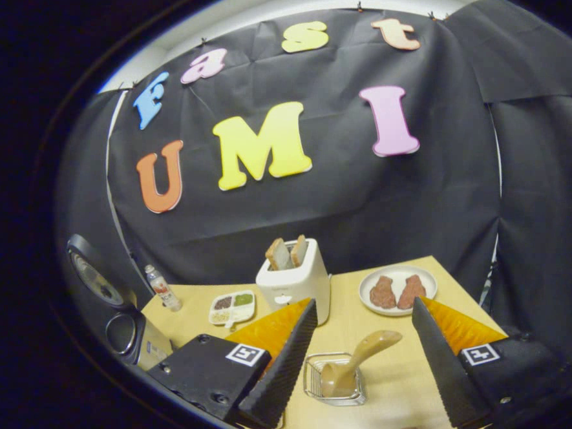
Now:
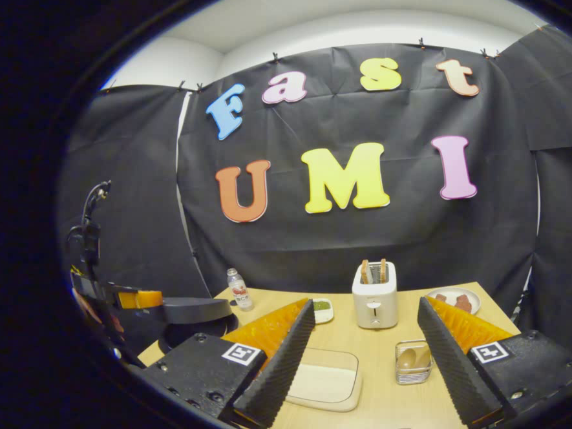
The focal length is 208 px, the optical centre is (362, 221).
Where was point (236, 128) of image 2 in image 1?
[155, 115]
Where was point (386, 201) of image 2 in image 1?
[308, 165]
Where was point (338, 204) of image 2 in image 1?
[253, 175]
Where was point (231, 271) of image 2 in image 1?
[148, 268]
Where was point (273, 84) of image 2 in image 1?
[193, 64]
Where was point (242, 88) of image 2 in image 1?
[166, 75]
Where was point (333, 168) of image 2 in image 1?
[246, 136]
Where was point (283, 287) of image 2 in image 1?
[210, 281]
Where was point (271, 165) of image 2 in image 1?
[183, 144]
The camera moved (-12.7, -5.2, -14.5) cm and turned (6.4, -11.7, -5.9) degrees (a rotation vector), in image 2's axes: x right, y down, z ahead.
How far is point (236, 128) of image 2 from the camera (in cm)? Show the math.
In image 1: (155, 115)
Lens distortion: too large to triangulate
Depth ≈ 80.1 cm
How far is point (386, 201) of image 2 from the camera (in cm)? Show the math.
In image 1: (308, 165)
Lens distortion: too large to triangulate
Depth ≈ 84.9 cm
